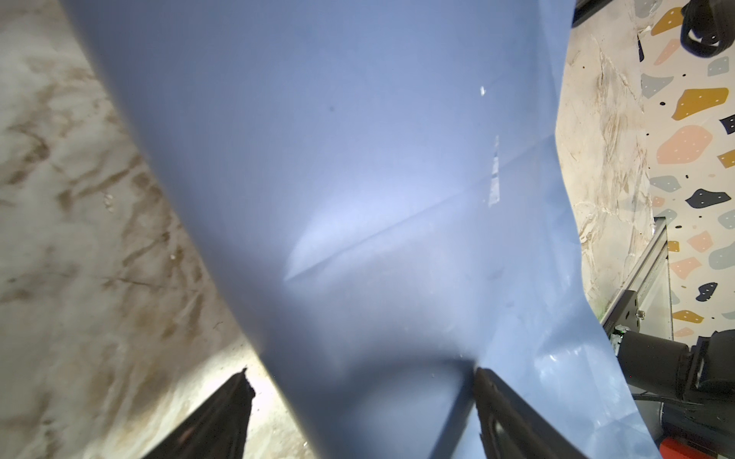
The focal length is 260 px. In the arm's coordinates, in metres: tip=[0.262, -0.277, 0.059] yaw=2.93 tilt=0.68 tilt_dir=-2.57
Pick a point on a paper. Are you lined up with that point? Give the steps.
Paper: pixel (338, 159)
Going straight down, the gripper lands at: (311, 342)
Offset right in the image ~ -0.021 m (as if seen from straight overhead; perspective puts the point's pixel right of the landing spot)
Offset up in the image ~ 0.068 m
Image right, in the arm's axes = (cos(yaw), sin(yaw)) = (cos(2.93), sin(2.93)) = (-0.978, 0.210)
Image up, in the arm's axes = (-sin(yaw), cos(yaw)) = (-0.210, -0.978)
Move = offset right * image right + offset up * image up = -0.021 * (-0.978, 0.210) + 0.068 * (-0.210, -0.978) = (0.006, -0.071) m
Goal = tip + move = (0.262, -0.277) + (0.006, -0.071) = (0.268, -0.348) m
Distance to move = sqrt(0.006**2 + (-0.071)**2) = 0.071 m
Lined up (within 0.02 m)? 0.071 >= 0.02, so no
